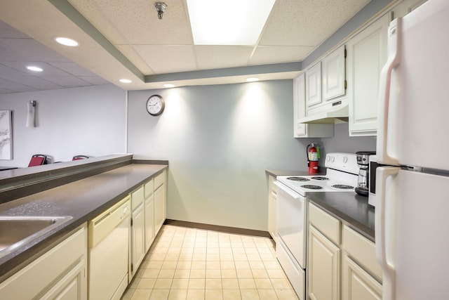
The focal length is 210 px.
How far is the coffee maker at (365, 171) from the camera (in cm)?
154.0
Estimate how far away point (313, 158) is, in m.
2.629
